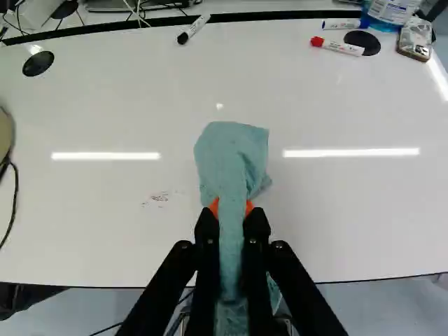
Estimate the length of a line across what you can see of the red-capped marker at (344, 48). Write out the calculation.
Physical span ~ 12.1 cm
Endpoints: (311, 40), (362, 53)
Span in pixels = sqrt((362 - 311)**2 + (53 - 40)**2) = 53 px
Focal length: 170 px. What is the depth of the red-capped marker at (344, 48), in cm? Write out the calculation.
Depth = focal length * physical span / span in pixels = 170 * 12.1 / 53 = 38.8 cm
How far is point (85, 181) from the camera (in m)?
0.310
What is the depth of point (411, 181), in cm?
28.9
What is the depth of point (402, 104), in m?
0.339
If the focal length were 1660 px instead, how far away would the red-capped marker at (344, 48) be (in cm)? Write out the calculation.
Depth = focal length * physical span / span in pixels = 1660 * 12.1 / 53 = 379.0 cm
